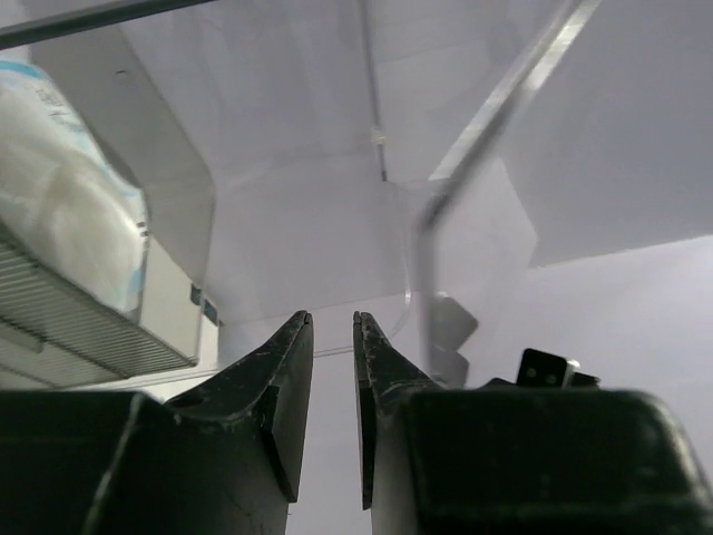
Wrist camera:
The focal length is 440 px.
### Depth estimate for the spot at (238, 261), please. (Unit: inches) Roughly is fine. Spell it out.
Twenty-seven inches

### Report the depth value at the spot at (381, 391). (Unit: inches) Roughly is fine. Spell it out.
Three inches

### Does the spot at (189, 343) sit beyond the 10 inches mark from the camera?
Yes

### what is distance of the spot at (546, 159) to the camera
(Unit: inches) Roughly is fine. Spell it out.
Twenty-three inches

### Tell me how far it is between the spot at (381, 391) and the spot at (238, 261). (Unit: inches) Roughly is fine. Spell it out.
Twenty-five inches

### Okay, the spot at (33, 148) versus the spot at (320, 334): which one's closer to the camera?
The spot at (33, 148)

